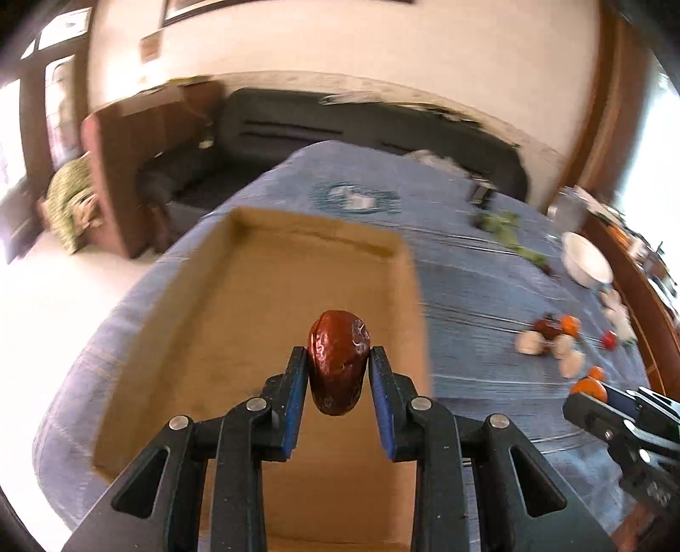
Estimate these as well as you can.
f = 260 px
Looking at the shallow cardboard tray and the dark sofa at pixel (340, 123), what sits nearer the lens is the shallow cardboard tray.
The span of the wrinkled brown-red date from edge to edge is 24 mm.
